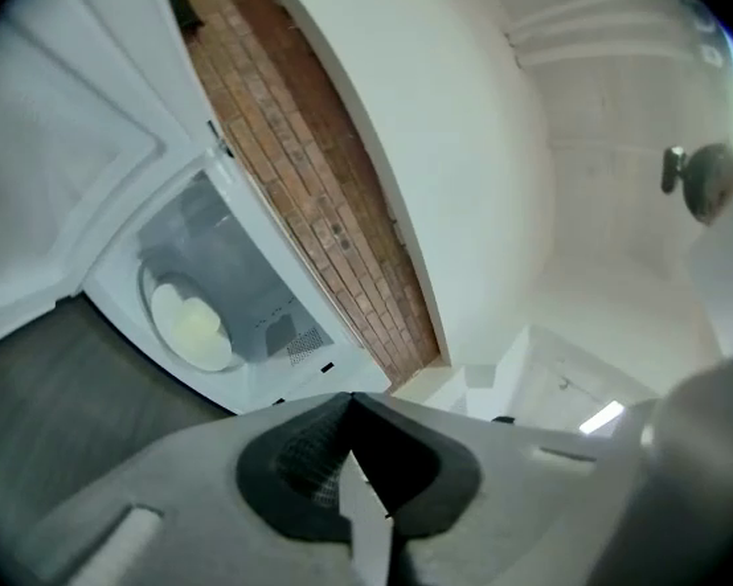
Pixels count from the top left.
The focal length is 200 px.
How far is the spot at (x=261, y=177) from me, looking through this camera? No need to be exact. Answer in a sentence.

I'd say 55 centimetres.

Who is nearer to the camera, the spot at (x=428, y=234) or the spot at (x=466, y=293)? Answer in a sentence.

The spot at (x=428, y=234) is closer to the camera.

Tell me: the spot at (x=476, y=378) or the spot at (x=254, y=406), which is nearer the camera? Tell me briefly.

Should be the spot at (x=254, y=406).

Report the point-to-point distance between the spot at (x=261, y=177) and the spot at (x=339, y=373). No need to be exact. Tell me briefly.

About 63 centimetres apart.

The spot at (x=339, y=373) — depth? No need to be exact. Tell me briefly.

31 centimetres, roughly.

